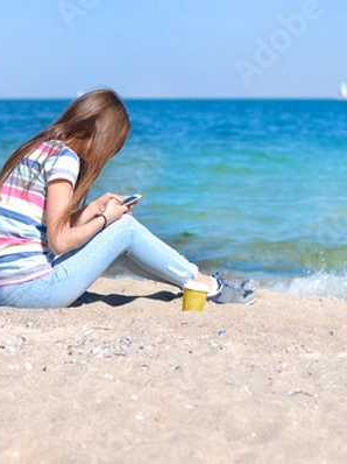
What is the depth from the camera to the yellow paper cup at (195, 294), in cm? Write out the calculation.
Edge pixels: (195, 281), (195, 311)
Real size across the view ≈ 19.1 cm
Apparent size = 311 - 281 = 30 px
Focal length ≈ 730 px
Distance = focal length * real size / apparent size = 730 * 19.1 / 30 = 464.8 cm
